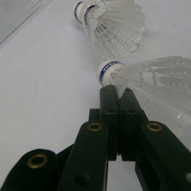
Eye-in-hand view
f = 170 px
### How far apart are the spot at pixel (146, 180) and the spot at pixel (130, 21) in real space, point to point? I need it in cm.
About 18.1 cm.

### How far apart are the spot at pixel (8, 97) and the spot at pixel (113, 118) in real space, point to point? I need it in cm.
About 18.1 cm.

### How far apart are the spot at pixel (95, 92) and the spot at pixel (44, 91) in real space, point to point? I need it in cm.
About 6.4 cm.

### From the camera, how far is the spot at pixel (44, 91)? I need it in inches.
About 8.2 in.

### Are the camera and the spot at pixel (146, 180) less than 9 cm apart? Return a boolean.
True

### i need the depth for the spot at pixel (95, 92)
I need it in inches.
About 7.4 in.

